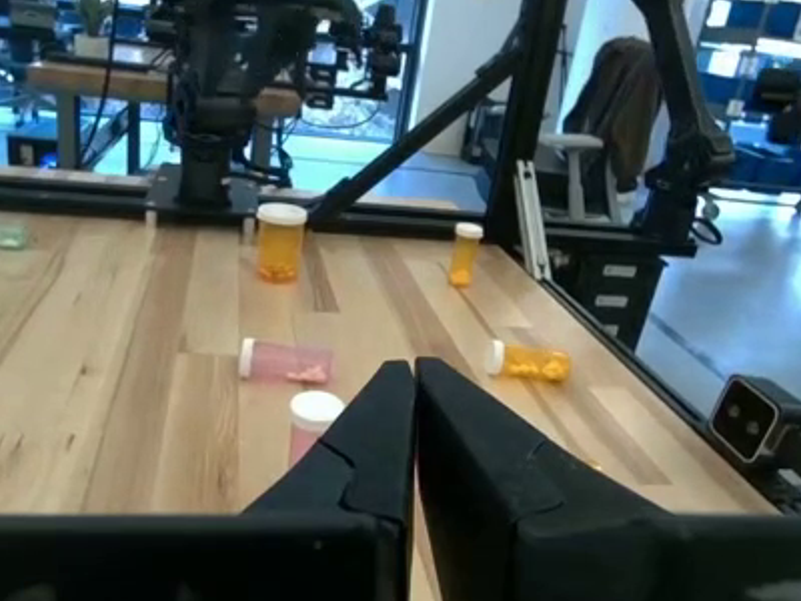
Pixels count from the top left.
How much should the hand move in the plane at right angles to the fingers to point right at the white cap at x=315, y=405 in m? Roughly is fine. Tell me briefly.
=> Approximately 0.03 m to the left and 0.12 m down.
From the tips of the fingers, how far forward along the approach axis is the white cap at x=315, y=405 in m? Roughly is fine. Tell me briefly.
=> Estimated 0.18 m.
